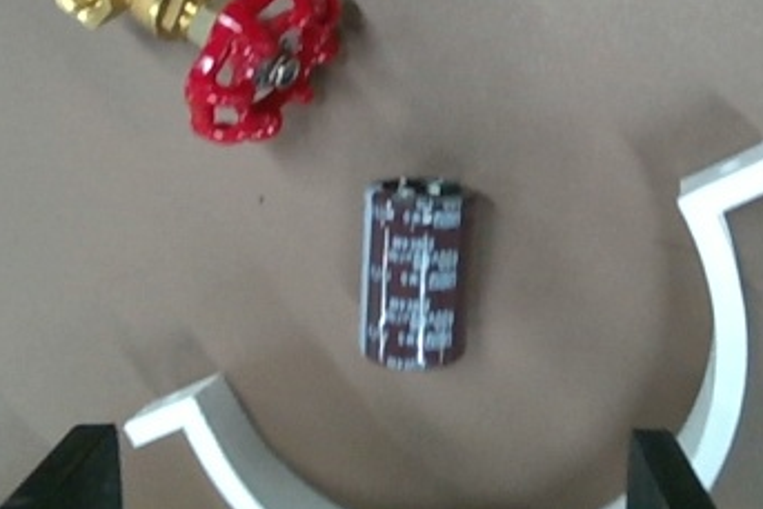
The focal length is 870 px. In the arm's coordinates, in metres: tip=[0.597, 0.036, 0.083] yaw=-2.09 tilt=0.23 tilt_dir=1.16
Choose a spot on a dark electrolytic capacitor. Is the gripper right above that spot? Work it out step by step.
Dark electrolytic capacitor: pixel (423, 270)
Where the gripper would land: (442, 358)
Error right in the image ≈ -0.004 m
Error up in the image ≈ 0.024 m
Image right, in the arm's axes = (cos(yaw), sin(yaw)) = (cos(-2.09), sin(-2.09)) = (-0.496, -0.868)
Image up, in the arm's axes = (-sin(yaw), cos(yaw)) = (0.868, -0.496)
Move = error right · image right + error up · image up = -0.004 · (-0.496, -0.868) + 0.024 · (0.868, -0.496) = (0.023, -0.008) m
Goal = tip + move = (0.597, 0.036) + (0.023, -0.008) = (0.620, 0.028) m
Distance to move = √(0.023² + (-0.008)²) = 0.024 m
Lined up (within 0.02 m)? 0.024 ≥ 0.02, so no
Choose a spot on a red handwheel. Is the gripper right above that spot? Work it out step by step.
Red handwheel: pixel (281, 72)
Where the gripper would land: (442, 358)
Error right in the image ≈ -0.040 m
Error up in the image ≈ 0.075 m
Image right, in the arm's axes = (cos(yaw), sin(yaw)) = (cos(-2.09), sin(-2.09)) = (-0.496, -0.868)
Image up, in the arm's axes = (-sin(yaw), cos(yaw)) = (0.868, -0.496)
Move = error right · image right + error up · image up = -0.040 · (-0.496, -0.868) + 0.075 · (0.868, -0.496) = (0.085, -0.002) m
Goal = tip + move = (0.597, 0.036) + (0.085, -0.002) = (0.682, 0.034) m
Distance to move = √(0.085² + (-0.002)²) = 0.085 m
Lined up (within 0.02 m)? 0.085 ≥ 0.02, so no
